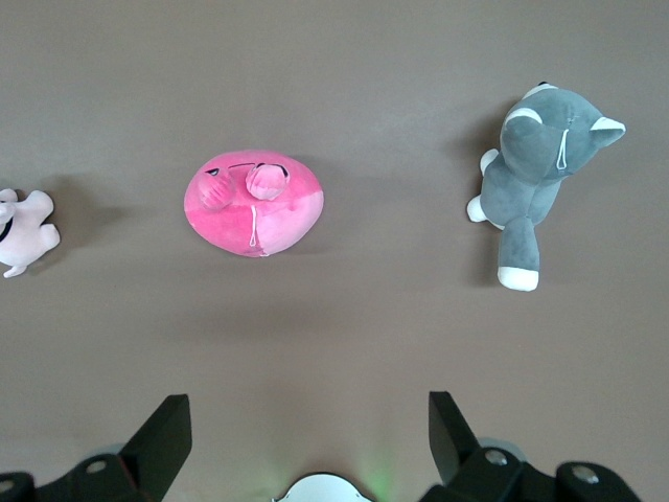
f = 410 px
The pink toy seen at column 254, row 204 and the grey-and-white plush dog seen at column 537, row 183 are 36 centimetres apart.
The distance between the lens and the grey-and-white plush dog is 52 centimetres.
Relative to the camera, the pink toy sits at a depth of 50 centimetres.
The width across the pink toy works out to 19 centimetres.
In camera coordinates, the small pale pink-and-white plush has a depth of 61 centimetres.
